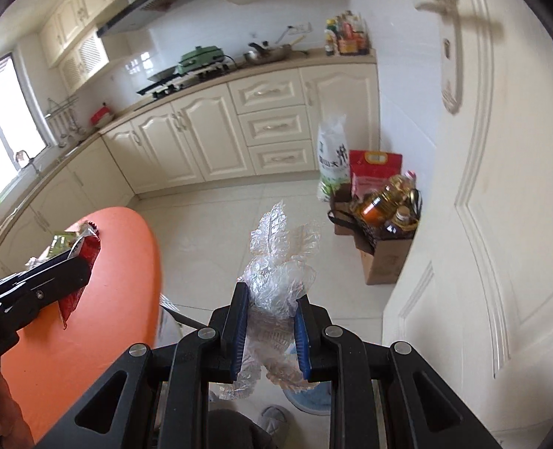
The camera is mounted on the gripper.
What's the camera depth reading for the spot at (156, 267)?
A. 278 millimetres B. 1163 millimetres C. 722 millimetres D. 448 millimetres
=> A
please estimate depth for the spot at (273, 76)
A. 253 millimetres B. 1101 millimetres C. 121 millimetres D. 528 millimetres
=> B
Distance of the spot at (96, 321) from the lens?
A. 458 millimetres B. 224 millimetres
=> B
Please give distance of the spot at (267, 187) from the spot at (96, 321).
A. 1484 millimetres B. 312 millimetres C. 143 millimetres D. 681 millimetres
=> A
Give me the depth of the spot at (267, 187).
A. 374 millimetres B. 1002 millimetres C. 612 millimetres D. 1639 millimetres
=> D
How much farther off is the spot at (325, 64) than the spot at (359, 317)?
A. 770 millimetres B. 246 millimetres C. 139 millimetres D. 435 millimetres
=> C
